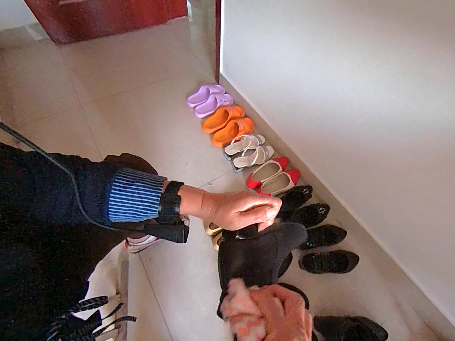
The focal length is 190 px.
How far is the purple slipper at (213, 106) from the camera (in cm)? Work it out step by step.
Opposite edges: (194, 113), (230, 95)
Physical span across the line of sight ≈ 23.1 cm
Span in pixels = √((230 - 194)² + (113 - 95)²) = 40 px
Depth = focal length × physical span / span in pixels = 190 × 23.1 / 40 = 109.7 cm
